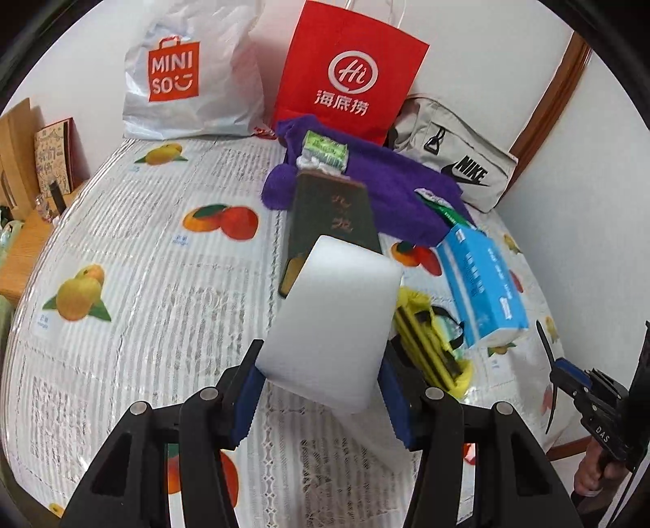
The distance between the camera and the grey Nike bag seen at (x=459, y=159) comes out to 41.8 centimeters.
The segment joining the blue tissue pack seen at (x=484, y=284) and the purple towel seen at (x=390, y=195) has a length of 20.4 centimeters.
Looking through the camera, the white foam block seen at (x=333, y=325) is about 10.7 centimeters away.
The z-distance from the camera to the blue tissue pack seen at (x=484, y=284) is 24.3 centimeters.
Measured from the camera, the dark box seen at (x=333, y=215) is 20.5 centimeters away.
The camera sees the yellow pouch seen at (x=431, y=345) at a depth of 17.1 centimeters.
The range from the camera to the purple towel seen at (x=390, y=195) is 37.0 centimeters.
The distance from the camera to the red paper bag seen at (x=349, y=69) is 30.4 centimeters.
